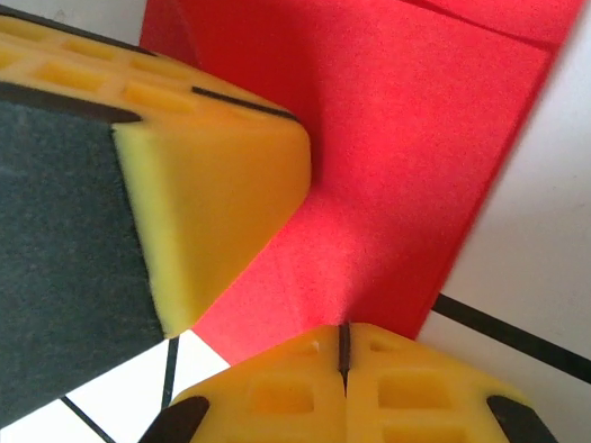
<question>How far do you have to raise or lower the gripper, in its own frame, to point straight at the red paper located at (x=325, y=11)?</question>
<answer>Up by 0.06 metres.</answer>
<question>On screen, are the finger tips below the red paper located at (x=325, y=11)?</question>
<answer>Yes.</answer>
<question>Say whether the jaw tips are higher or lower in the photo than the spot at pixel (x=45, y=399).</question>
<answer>Higher.</answer>
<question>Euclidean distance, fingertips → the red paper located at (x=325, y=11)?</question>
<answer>0.07 metres.</answer>
